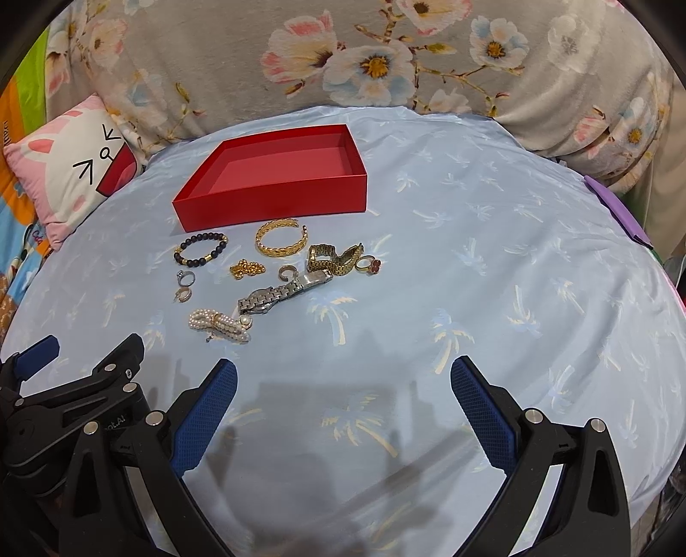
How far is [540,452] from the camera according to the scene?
0.05 m

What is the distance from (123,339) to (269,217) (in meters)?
0.22

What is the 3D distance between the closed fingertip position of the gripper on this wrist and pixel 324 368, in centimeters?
6.2

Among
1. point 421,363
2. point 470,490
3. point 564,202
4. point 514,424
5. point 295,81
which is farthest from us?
point 295,81

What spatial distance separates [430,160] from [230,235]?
34.1 cm

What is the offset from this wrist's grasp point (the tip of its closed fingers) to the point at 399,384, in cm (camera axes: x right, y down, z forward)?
(3.7, 3.1, 4.6)

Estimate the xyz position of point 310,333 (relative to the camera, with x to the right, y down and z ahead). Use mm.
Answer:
(-27, 36, 205)

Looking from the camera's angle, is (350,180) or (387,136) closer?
(350,180)

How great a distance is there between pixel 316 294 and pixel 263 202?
0.453 feet

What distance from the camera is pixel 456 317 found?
0.689 feet

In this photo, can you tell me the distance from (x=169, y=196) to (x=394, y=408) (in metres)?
0.49

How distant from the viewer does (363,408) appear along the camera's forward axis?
0.17 metres

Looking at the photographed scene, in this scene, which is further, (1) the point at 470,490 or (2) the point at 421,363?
(2) the point at 421,363

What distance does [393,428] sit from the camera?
154 mm

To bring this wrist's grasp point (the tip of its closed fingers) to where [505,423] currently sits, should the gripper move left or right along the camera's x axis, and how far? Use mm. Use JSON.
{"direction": "right", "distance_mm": 49}

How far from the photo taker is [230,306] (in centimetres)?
22.5

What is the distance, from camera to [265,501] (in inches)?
4.77

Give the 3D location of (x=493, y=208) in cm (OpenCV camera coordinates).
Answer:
(21.5, -11.6, 32.9)

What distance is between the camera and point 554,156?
0.52 m

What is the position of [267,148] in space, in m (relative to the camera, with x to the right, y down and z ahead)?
(-0.148, -0.269, 0.445)

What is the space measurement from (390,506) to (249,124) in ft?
2.41

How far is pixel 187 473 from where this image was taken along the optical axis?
0.13 metres

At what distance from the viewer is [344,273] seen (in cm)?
24.5

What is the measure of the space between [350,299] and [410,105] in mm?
605

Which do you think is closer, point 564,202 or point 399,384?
point 399,384

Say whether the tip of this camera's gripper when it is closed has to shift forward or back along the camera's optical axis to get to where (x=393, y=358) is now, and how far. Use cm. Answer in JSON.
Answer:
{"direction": "forward", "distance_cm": 6.0}

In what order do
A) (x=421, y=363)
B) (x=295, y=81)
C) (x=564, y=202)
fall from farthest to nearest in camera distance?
(x=295, y=81) → (x=564, y=202) → (x=421, y=363)
